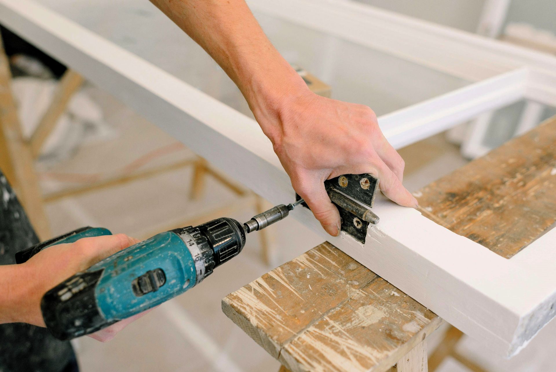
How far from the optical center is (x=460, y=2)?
2.58 m

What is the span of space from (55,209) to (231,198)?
870mm

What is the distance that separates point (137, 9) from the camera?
125 centimetres

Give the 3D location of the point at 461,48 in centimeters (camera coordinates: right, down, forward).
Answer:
(45, -34, 103)

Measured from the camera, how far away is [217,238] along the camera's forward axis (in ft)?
1.75

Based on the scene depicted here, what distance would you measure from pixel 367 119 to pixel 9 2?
3.79ft

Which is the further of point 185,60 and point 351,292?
point 185,60

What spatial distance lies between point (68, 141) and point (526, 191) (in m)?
2.40

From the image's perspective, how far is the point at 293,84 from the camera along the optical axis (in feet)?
1.91

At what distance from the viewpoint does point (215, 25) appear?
0.63m

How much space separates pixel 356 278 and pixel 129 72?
0.62 metres

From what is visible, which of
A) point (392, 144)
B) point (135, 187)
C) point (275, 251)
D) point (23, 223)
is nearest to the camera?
point (392, 144)

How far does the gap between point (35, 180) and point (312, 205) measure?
1194 millimetres

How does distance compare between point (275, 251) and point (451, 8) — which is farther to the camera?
point (451, 8)

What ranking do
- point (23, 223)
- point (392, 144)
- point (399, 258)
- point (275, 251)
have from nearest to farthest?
point (399, 258)
point (392, 144)
point (23, 223)
point (275, 251)

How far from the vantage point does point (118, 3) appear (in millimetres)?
1273

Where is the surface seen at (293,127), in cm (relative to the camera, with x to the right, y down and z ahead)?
(2, -8, 55)

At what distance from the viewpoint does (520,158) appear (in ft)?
2.71

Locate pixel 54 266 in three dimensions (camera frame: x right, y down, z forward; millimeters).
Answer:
(-267, 96, 499)

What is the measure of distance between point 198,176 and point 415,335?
5.51 ft

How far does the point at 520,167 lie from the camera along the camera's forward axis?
31.3 inches

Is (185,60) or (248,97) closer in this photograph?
(248,97)

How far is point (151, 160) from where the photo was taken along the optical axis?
2.49m
